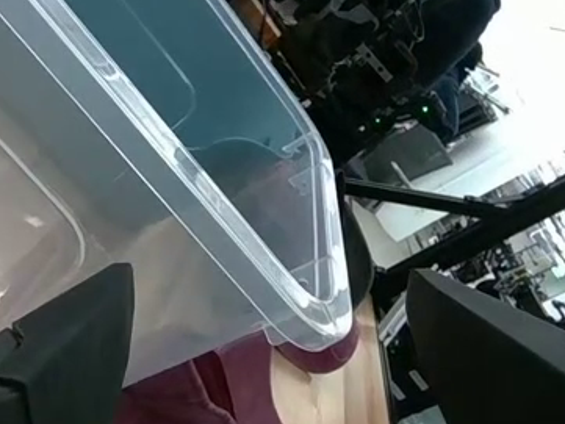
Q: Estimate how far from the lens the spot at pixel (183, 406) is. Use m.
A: 0.27 m.
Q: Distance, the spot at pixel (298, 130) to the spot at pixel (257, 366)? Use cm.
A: 18 cm.
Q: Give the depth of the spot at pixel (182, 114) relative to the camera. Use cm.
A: 30 cm.
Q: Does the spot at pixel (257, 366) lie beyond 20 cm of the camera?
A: Yes.
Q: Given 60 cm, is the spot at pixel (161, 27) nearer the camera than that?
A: Yes.
